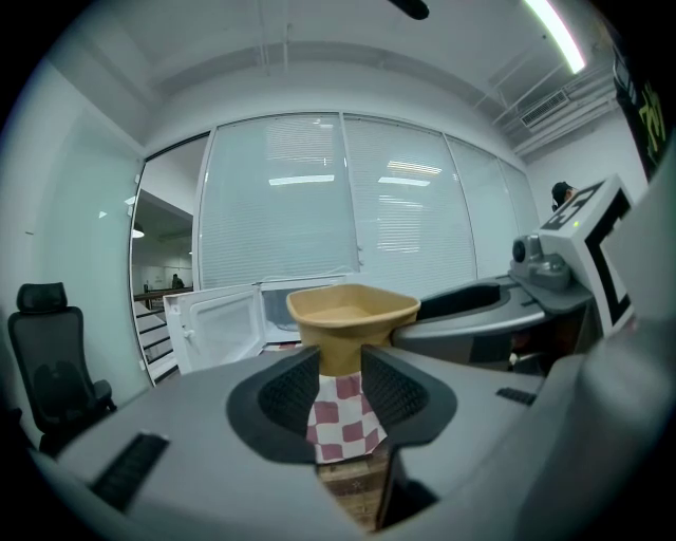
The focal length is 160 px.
Of the spot at pixel (373,380) and the spot at pixel (349,350), the lower depth value goes to the spot at pixel (373,380).
Along the camera's viewing axis, the spot at pixel (390,133) is 1.127 m out.
The estimated depth of the spot at pixel (232,228) from the camera is 0.909 m.
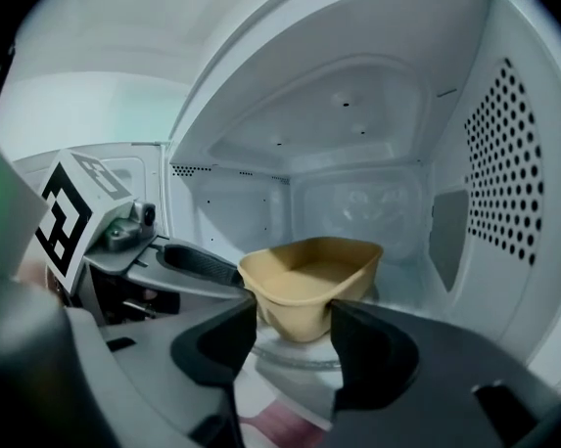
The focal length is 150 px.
Of the spot at pixel (381,143) and the spot at pixel (323,223), the lower depth value goes to the spot at pixel (381,143).
Along the camera's viewing axis, the spot at pixel (224,101) is 0.071 m out.
The estimated depth of the spot at pixel (186,217) from the camera is 0.194 m.
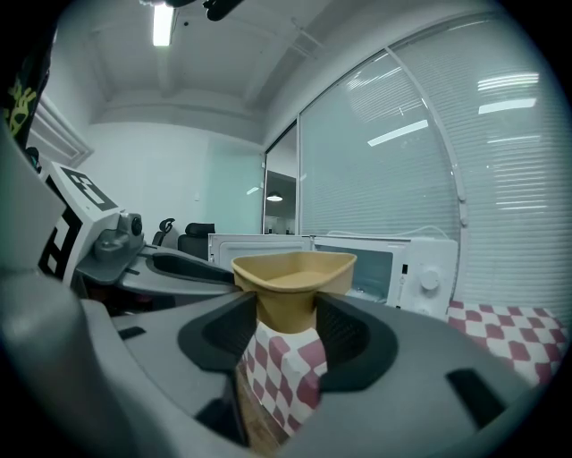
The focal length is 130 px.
Of the spot at pixel (185,244) and the spot at pixel (288,350), the lower depth value goes to the spot at pixel (288,350).
Along the camera's viewing axis, the spot at pixel (289,173) is 1.700 m out.
The estimated depth of the spot at pixel (248,270) from the camera is 0.169 m.
